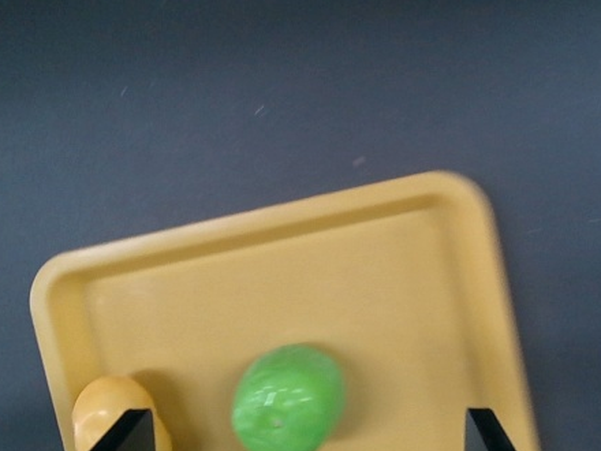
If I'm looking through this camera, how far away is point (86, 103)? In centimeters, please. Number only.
40.6
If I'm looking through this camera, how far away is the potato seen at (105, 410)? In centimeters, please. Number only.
35.5
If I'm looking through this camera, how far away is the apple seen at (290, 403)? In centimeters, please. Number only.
31.7
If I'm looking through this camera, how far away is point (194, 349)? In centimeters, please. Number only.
40.2
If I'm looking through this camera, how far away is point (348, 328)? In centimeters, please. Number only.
38.4
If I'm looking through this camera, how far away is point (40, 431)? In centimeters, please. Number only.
42.1
